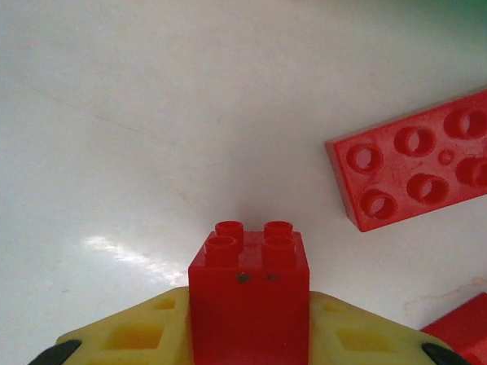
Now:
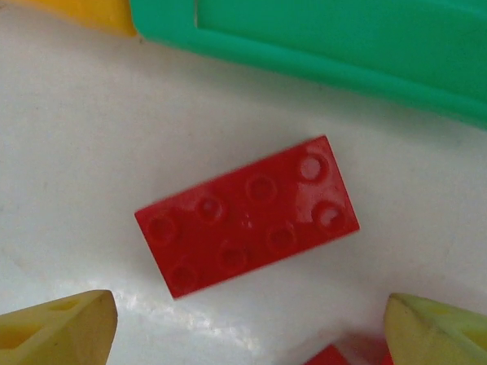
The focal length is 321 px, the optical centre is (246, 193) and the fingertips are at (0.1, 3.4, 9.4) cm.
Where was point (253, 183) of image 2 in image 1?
[467, 116]
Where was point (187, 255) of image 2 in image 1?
[383, 186]
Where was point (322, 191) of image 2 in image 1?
out of view
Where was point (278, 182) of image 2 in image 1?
out of view
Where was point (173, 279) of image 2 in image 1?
[363, 210]
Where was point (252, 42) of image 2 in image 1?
out of view
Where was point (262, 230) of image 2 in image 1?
[470, 164]
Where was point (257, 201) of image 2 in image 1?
[469, 134]
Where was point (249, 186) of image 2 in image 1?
[464, 118]
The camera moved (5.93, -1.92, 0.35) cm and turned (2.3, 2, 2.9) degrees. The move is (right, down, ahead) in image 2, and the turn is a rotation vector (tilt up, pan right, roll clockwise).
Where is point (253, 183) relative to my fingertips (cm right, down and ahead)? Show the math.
Same point in image 1: (467, 116)
Lens distortion: small
With the camera's turn undone = (467, 116) rotated by (-2.3, -2, -2.9) degrees = (445, 121)
Disparity in x = 445 - 253 = 192 px
Pixels from centre = 445 - 246 = 199 px
Depth = (focal length · move right - pixels from centre · move ahead) / disparity = (321 · 5.93 - 199 · 0.35) / 192 = (1903.53 - 69.65) / 192 = 1833.88 / 192 = 9.6 cm
Right of the camera = (x - centre x) · depth / focal length = (253 - 246) · 9.6 / 321 = 0.2 cm
Down from the camera = (y - centre y) · depth / focal length = (183 - 193) · 9.6 / 321 = -0.3 cm
From the fingertips = (right, down, depth) - fingertips = (0.2, -0.3, 9.6) - (0.1, 3.4, 9.4) = (0.1, -3.7, 0.2) cm
If I closed now, would that point be between the fingertips? no
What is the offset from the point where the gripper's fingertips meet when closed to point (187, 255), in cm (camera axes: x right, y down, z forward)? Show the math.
Same point in image 1: (383, 186)
Lens distortion: small
With the camera's turn undone = (383, 186) rotated by (-2.3, -2, -2.9) degrees = (370, 192)
Disparity in x = 370 - 187 = 183 px
Pixels from centre = 370 - 246 = 124 px
Depth = (focal length · move right - pixels from centre · move ahead) / disparity = (321 · 5.93 - 124 · 0.35) / 183 = (1903.53 - 43.4) / 183 = 1860.13 / 183 = 10.2 cm
Right of the camera = (x - centre x) · depth / focal length = (187 - 246) · 10.2 / 321 = -1.9 cm
Down from the camera = (y - centre y) · depth / focal length = (255 - 193) · 10.2 / 321 = 2.0 cm
From the fingertips = (right, down, depth) - fingertips = (-1.9, 2.0, 10.2) - (0.1, 3.4, 9.4) = (-2.0, -1.4, 0.8) cm
If I closed now, would that point be between the fingertips? maybe
